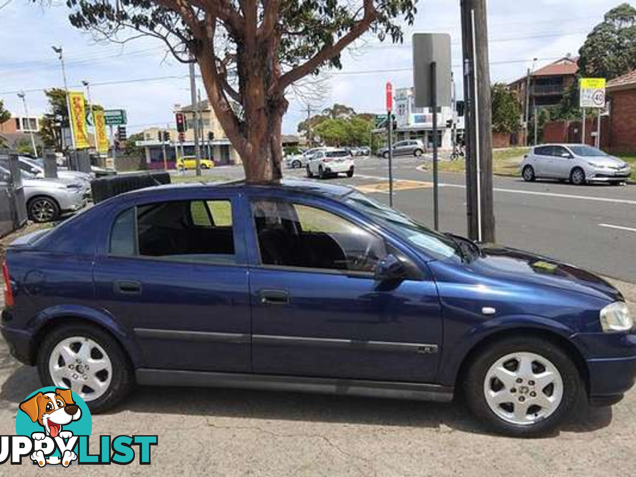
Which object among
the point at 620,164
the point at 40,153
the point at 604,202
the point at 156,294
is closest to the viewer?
the point at 156,294

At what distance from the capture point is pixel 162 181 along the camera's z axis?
44.6ft

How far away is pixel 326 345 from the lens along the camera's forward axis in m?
3.78

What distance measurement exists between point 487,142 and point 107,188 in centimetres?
763

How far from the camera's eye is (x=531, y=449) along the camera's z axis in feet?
11.7

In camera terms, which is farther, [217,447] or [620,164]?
[620,164]

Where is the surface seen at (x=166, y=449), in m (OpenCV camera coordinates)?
(-0.92, 1.28, 3.66)

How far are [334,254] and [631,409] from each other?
2.28m

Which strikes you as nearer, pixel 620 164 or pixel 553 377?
pixel 553 377

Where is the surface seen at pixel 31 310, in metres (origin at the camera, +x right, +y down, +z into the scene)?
(-1.95, 0.49, 4.11)

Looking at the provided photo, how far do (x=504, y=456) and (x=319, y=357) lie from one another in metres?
1.23

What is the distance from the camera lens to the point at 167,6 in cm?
755

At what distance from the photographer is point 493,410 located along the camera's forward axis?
3714 millimetres

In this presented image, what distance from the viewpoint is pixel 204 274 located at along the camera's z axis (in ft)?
12.9

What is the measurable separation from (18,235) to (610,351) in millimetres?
12031

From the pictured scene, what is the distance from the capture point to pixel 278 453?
11.7 ft

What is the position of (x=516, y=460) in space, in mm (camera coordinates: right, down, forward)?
(1132, 1267, 3456)

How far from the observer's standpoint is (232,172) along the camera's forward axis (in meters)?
51.6

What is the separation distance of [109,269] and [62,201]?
1187 centimetres

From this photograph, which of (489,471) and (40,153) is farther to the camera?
(40,153)

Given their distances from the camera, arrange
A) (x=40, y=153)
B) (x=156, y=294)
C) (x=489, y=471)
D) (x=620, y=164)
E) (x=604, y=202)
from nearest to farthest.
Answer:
(x=489, y=471)
(x=156, y=294)
(x=604, y=202)
(x=620, y=164)
(x=40, y=153)

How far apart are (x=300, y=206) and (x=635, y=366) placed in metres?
2.30

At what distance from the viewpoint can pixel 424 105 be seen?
7781 millimetres
